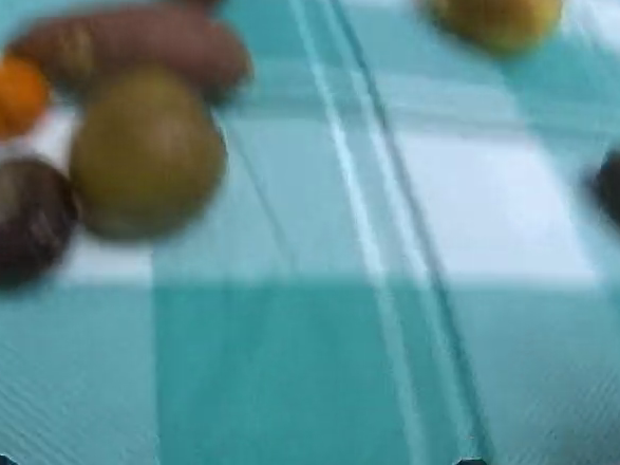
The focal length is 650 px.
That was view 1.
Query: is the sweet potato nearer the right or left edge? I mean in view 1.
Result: Left.
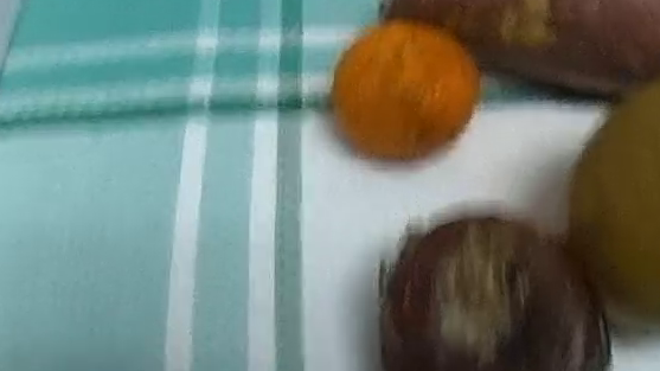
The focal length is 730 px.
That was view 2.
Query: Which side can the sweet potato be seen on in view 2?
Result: Right.
